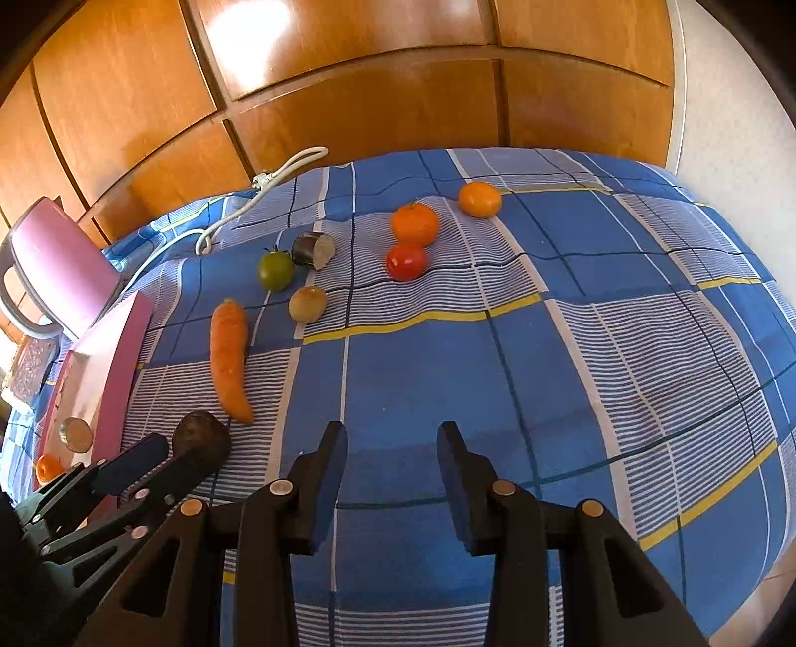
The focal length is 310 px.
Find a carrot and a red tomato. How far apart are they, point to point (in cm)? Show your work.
Carrot: pixel (228, 324), depth ≈ 19.7 cm
Red tomato: pixel (407, 259), depth ≈ 20.8 cm
Difference in the image plane ≈ 13.6 cm
Depth difference = 20.8 - 19.7 = 1.1 cm
Distance = sqrt(difference in the image plane^2 + depth difference^2) = sqrt(13.6^2 + 1.1^2) = 13.6 cm
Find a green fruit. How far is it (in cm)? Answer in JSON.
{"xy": [274, 268], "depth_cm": 22.8}
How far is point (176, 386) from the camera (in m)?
0.201
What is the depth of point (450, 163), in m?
0.325
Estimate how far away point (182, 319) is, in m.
0.251
